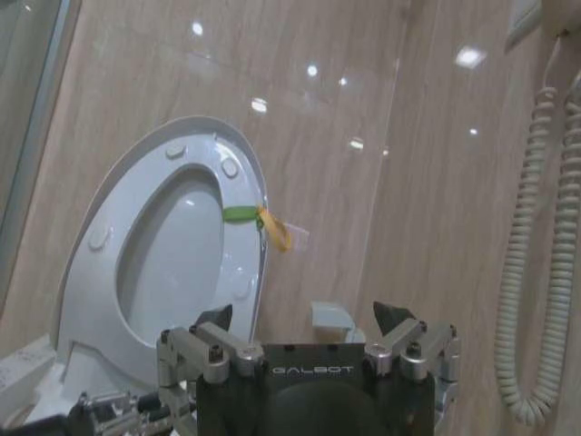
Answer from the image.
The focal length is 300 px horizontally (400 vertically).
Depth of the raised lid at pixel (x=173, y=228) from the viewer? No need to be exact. 66 cm
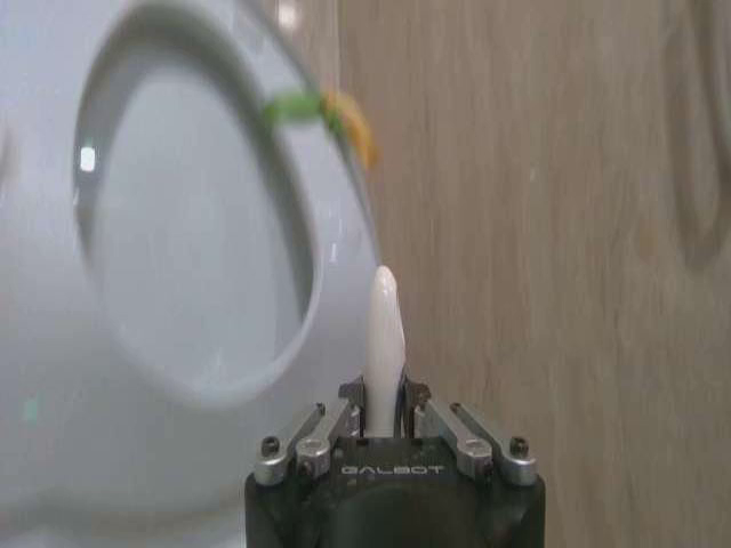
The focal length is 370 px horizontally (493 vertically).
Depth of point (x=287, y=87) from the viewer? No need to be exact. 43 cm
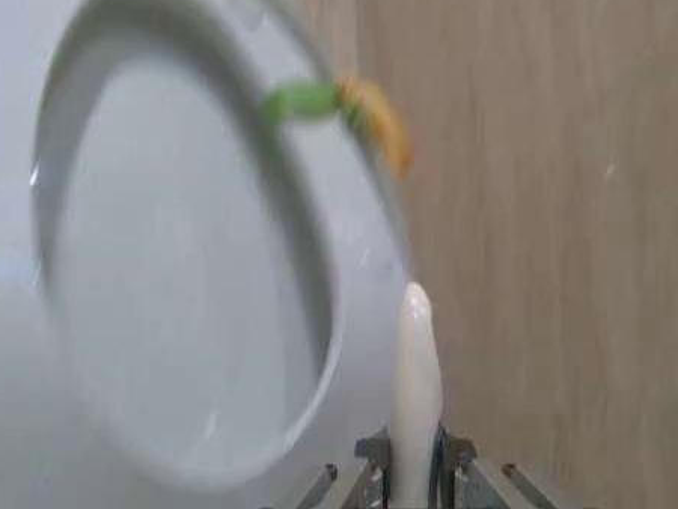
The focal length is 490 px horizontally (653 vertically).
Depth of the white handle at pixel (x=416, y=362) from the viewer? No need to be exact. 19 cm
